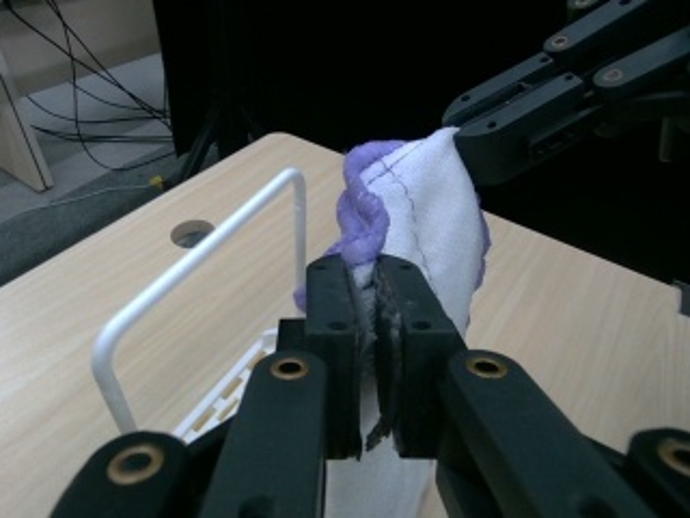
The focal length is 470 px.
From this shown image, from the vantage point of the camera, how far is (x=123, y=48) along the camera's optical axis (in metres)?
1.578

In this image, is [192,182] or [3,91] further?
[3,91]

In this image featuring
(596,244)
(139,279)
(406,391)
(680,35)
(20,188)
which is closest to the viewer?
(406,391)

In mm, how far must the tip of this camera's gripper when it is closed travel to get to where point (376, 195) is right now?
33

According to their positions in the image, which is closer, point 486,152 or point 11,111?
point 486,152

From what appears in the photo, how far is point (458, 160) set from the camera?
0.154m

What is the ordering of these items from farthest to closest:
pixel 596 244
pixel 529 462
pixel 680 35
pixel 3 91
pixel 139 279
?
1. pixel 3 91
2. pixel 596 244
3. pixel 139 279
4. pixel 680 35
5. pixel 529 462

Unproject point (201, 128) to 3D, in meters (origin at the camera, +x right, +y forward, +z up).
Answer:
(-0.463, 1.487, 0.421)

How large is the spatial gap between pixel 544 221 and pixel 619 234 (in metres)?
0.162

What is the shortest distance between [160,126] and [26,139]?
57.8 cm

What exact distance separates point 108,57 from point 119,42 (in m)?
0.065

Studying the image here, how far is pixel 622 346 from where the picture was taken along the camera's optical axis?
1.457 feet

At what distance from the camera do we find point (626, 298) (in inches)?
19.30

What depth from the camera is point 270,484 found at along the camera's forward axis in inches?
1.72

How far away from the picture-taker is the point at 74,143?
177.5 centimetres

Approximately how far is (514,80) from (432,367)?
0.418 ft

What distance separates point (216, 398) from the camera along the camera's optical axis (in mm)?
353

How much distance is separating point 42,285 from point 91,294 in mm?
51

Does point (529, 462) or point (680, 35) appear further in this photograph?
point (680, 35)

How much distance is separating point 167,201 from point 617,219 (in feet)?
3.228

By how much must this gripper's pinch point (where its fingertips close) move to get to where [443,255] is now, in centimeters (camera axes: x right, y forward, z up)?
(2.6, 3.1, 0.9)

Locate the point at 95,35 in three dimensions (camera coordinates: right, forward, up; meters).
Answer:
(-0.813, 1.479, 0.729)

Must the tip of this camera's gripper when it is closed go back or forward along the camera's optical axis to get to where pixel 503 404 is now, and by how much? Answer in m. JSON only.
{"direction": "back", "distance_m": 0.062}

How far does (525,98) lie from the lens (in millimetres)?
151

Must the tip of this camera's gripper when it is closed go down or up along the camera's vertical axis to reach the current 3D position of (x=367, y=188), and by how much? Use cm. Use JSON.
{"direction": "up", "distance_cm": 2.8}

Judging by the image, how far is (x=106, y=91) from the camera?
201.3 centimetres

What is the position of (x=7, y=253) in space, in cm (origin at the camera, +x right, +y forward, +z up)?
(-98.9, 131.4, 1.6)
